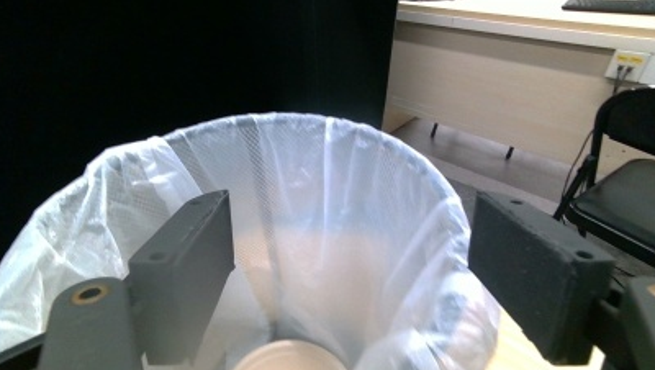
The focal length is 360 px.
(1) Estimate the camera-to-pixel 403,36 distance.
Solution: Depth: 166.1 cm.
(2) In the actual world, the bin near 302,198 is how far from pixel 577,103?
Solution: The distance is about 139.0 cm.
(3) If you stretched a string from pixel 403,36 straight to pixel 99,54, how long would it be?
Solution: About 134.8 cm, straight-line.
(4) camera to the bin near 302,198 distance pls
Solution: It's 29.5 cm away.
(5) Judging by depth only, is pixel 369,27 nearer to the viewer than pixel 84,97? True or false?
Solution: false
